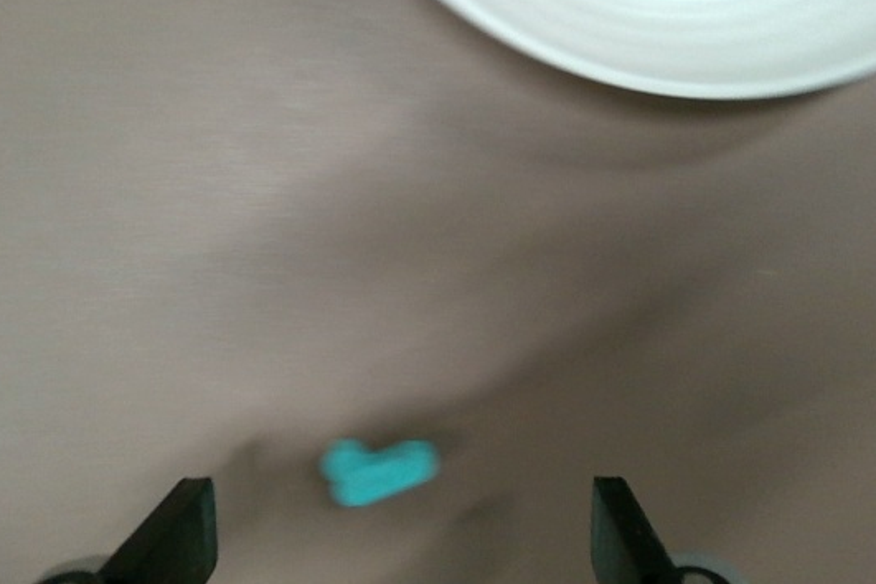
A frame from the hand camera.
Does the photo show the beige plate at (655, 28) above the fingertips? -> Yes
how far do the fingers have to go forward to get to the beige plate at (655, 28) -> 1.2 centimetres
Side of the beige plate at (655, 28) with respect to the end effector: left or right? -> Right
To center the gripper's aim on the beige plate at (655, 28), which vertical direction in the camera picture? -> Up
